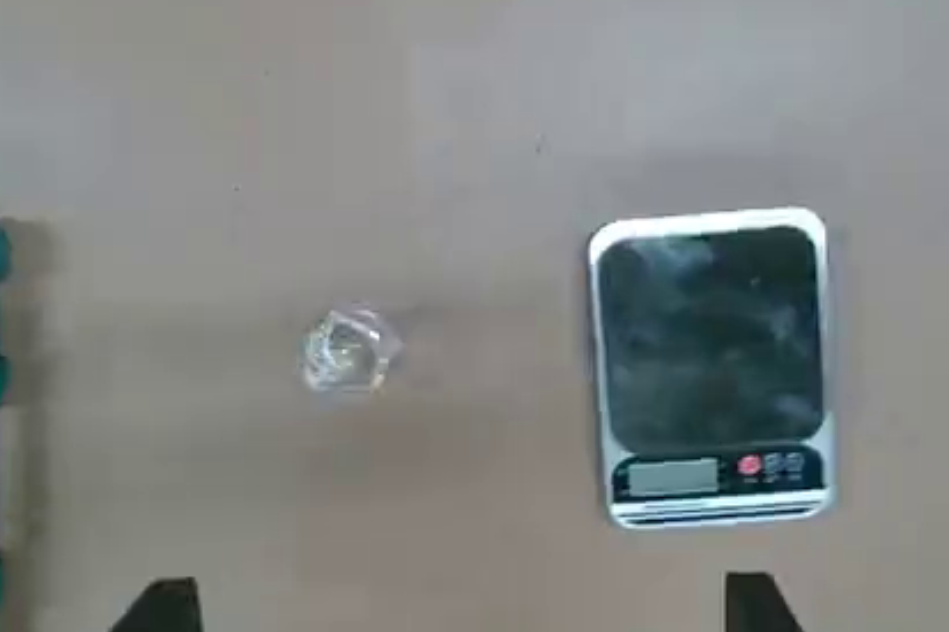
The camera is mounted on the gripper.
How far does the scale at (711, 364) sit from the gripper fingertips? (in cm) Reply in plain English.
The scale is 42.8 centimeters away.
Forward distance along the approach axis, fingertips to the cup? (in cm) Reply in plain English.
Roughly 43.2 centimeters.
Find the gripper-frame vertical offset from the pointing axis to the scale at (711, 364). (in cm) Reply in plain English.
It's 5.3 centimeters down.
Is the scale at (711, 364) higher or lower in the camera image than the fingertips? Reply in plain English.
In the camera image, the scale at (711, 364) appears higher than the fingertips.
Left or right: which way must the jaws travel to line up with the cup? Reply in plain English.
Left!
